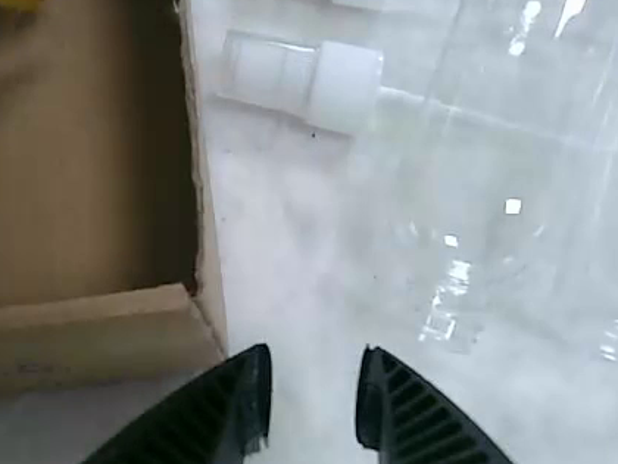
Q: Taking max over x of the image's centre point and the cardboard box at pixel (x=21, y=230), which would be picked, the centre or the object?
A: The centre
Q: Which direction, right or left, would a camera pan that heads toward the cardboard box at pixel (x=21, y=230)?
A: Left
